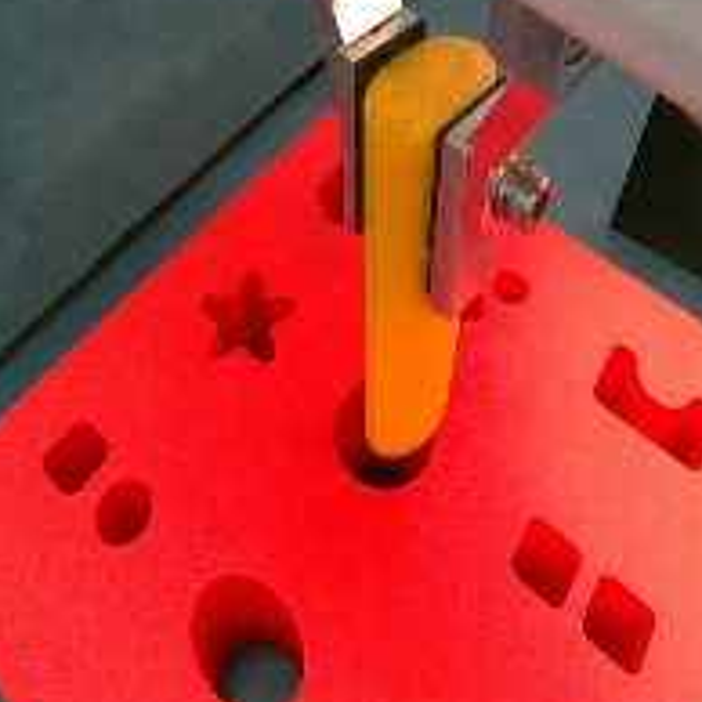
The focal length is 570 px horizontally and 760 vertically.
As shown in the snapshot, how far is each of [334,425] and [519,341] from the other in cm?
7.6

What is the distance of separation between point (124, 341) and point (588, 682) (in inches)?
7.12

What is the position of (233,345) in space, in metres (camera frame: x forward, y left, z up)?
(0.243, 0.050, 0.002)

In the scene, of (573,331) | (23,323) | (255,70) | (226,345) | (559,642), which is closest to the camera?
(559,642)

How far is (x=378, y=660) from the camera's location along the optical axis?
0.536 feet

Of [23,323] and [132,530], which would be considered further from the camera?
[23,323]

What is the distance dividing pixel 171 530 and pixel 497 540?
104 mm

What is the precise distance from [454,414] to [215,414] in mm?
85

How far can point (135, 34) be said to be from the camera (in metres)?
0.31

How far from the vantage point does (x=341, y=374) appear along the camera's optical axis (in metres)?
0.21

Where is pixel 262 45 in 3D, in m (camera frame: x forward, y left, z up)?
(0.363, 0.056, 0.146)

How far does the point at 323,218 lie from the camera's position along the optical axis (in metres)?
0.25

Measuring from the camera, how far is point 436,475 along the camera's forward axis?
0.626 feet

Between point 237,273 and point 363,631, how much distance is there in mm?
121

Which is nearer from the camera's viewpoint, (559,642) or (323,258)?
(559,642)

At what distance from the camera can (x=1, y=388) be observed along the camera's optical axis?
268mm

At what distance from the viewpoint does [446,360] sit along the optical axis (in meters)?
0.17

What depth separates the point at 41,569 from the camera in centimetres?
17.7

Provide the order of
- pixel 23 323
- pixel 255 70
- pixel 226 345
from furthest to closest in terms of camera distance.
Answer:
pixel 255 70
pixel 23 323
pixel 226 345

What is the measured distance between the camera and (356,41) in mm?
128

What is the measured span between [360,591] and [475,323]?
93 mm

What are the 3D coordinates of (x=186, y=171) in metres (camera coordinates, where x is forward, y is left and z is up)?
(0.331, 0.094, 0.077)
